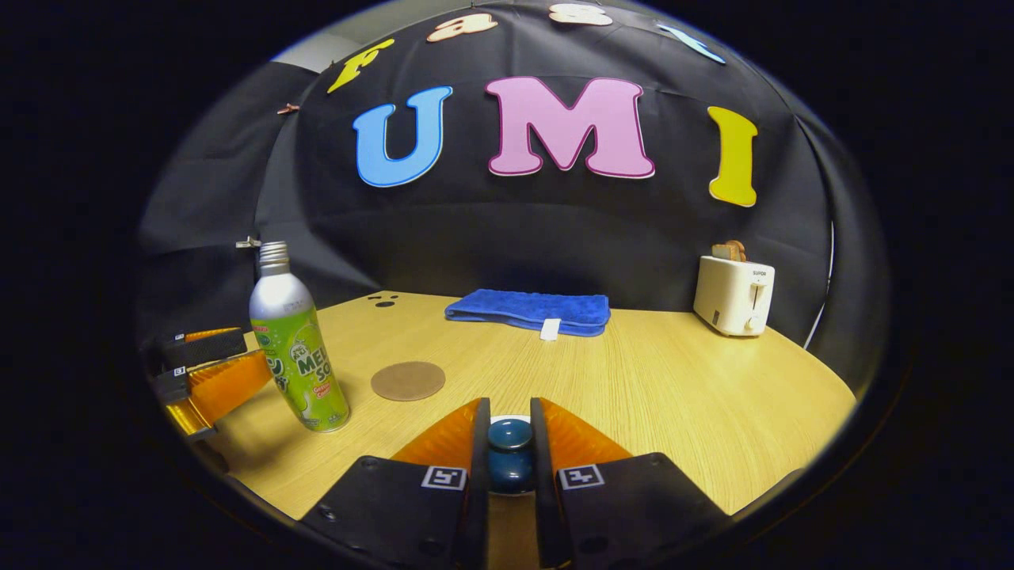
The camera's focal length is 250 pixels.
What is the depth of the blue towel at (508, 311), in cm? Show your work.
Actual size ≈ 37.3 cm
Endpoints: (447, 308), (608, 316)
Apparent size = √((608 - 447)² + (316 - 308)²) = 161 px
Distance from the camera = focal length × actual size / apparent size = 250 × 37.3 / 161 = 57.9 cm
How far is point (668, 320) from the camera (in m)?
0.530
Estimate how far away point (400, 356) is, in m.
0.370
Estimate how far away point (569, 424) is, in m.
0.102
